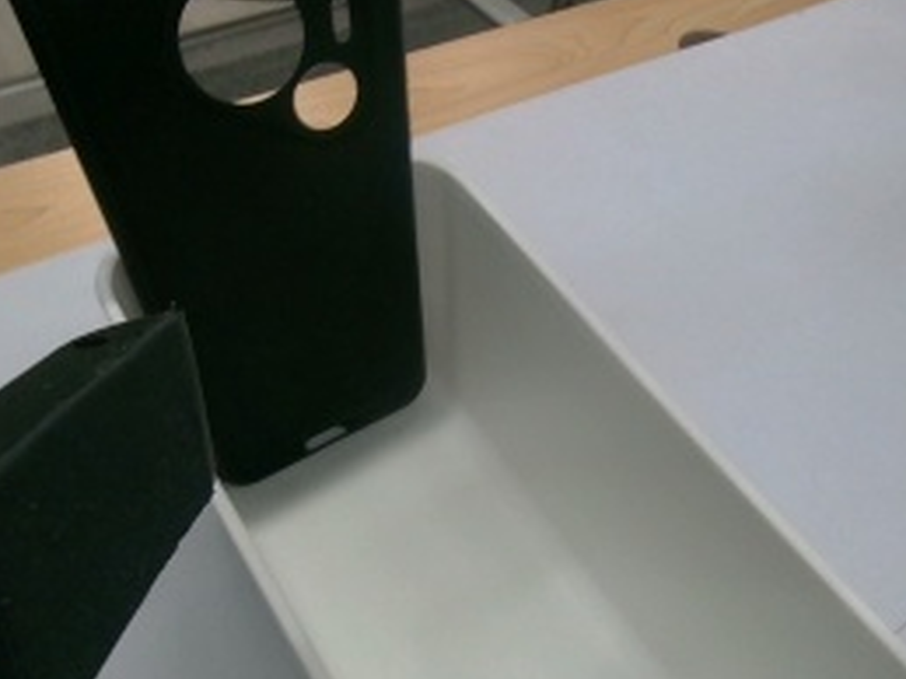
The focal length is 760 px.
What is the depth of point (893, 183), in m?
0.394
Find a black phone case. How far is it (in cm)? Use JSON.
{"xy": [257, 204], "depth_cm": 18.8}
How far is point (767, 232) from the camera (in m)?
0.360
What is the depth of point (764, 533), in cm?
16.0
